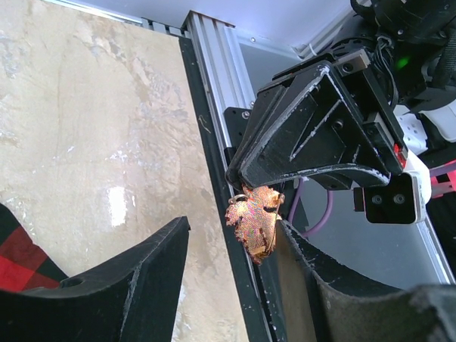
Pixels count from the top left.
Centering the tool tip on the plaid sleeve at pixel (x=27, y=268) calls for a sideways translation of 187 mm left.
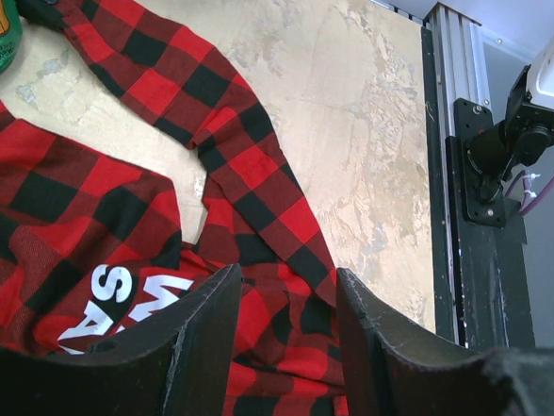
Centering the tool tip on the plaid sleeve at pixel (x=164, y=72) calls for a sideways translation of 138 mm left.
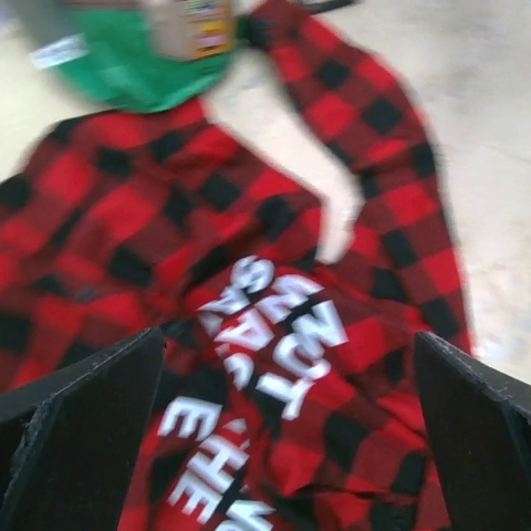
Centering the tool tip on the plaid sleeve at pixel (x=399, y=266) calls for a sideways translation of 94 mm right.
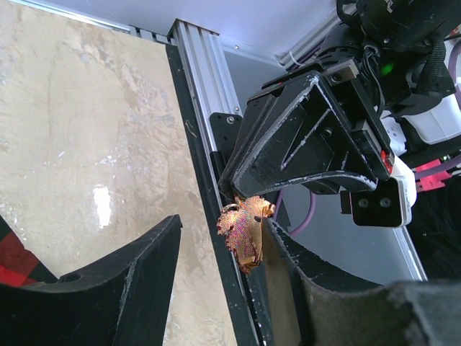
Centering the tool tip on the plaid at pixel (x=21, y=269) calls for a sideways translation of 184 mm left.
